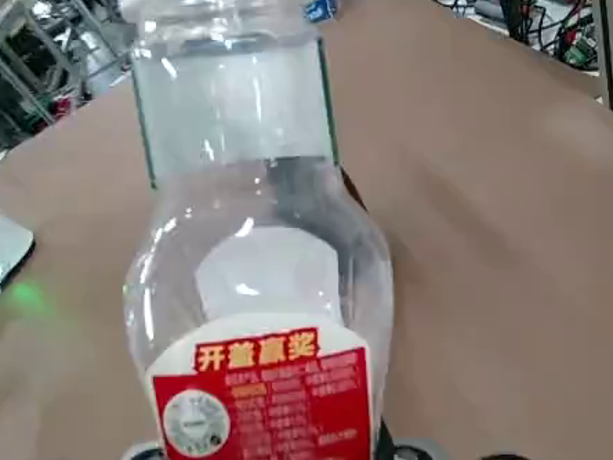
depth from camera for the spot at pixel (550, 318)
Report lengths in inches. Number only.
19.4
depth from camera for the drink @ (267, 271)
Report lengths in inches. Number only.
4.1
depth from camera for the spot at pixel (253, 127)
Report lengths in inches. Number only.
4.1
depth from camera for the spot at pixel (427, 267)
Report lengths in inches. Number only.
23.5
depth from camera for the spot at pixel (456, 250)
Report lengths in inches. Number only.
23.5
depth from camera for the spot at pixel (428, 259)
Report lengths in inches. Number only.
23.9
